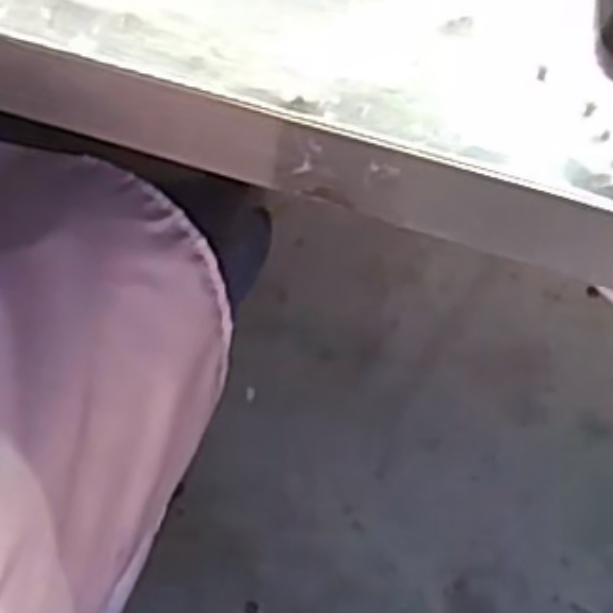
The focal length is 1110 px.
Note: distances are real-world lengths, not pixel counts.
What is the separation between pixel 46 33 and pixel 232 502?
31.00 inches

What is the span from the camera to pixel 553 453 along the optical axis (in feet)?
3.541

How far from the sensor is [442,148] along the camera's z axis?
1.109 ft

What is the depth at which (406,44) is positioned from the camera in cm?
35.4

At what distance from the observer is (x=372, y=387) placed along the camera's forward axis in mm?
1134

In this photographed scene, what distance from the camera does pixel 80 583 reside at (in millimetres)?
462

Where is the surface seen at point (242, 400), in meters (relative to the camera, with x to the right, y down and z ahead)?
(-0.066, 0.097, 1.133)

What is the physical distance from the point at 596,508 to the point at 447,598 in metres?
0.166

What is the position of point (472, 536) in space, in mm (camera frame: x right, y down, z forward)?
(156, 218, 1055)

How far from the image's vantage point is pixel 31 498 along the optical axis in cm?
42.9

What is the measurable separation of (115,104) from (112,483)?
0.182 metres

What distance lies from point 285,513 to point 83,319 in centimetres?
64.4

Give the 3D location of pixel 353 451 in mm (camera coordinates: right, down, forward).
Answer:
(46, 144, 1103)

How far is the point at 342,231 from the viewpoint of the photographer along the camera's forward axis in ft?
3.796

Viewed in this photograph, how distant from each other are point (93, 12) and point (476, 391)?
2.684ft

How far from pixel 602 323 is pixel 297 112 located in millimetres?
846

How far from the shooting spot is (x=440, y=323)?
3.768 feet

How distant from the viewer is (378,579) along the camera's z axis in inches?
40.99
